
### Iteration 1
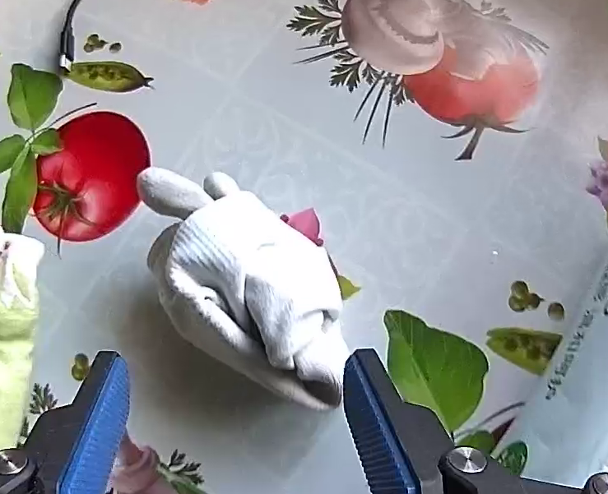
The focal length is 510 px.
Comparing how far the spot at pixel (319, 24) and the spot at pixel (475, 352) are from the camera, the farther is the spot at pixel (319, 24).

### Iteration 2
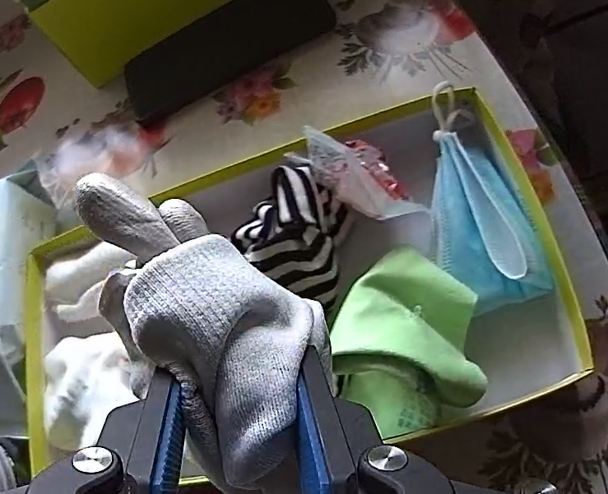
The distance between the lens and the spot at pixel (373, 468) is eight centimetres.
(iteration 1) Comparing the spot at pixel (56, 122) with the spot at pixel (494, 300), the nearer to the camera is the spot at pixel (494, 300).
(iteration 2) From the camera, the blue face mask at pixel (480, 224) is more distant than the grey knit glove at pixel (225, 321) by eleven centimetres.
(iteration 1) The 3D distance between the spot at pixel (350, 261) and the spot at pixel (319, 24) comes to twelve centimetres.
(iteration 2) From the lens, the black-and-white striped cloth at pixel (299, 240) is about twenty-three centimetres away.
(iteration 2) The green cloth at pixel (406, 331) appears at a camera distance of nineteen centimetres.
